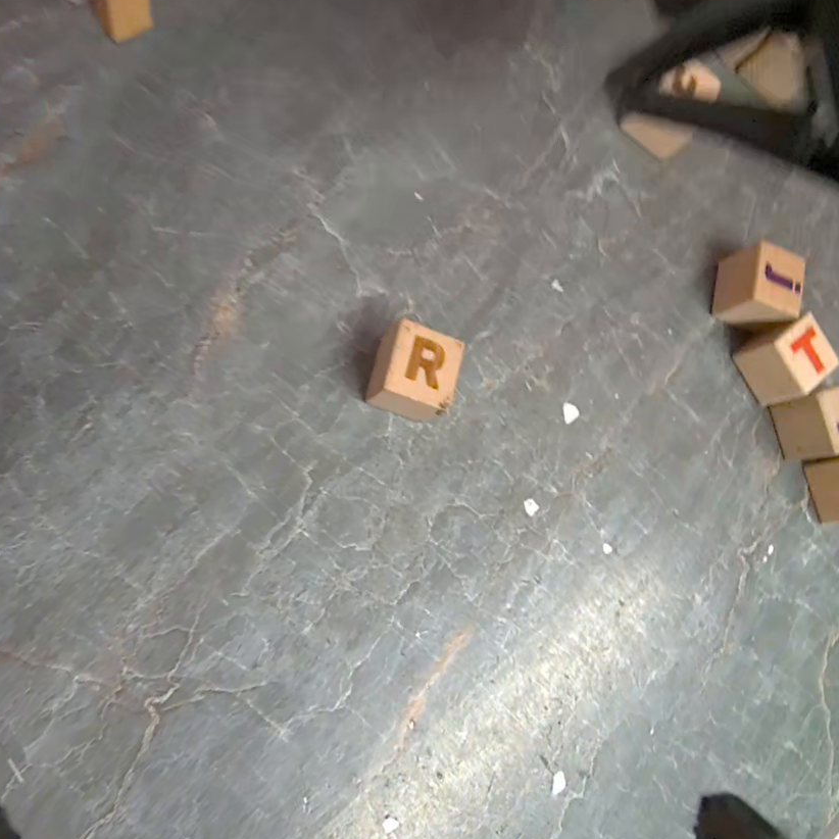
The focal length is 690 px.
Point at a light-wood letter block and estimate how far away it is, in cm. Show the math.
Location: (415, 371)
Opposite edges: (375, 357), (456, 384)
Size in the image = √((456 − 375)² + (384 − 357)²) = 85 px
True size ≈ 3.5 cm
Distance from the camera = focal length × true size ÷ size in the image = 690 × 3.5 ÷ 85 = 28.4 cm
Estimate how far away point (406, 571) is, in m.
0.302
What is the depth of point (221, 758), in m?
0.273
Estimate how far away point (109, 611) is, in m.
0.269
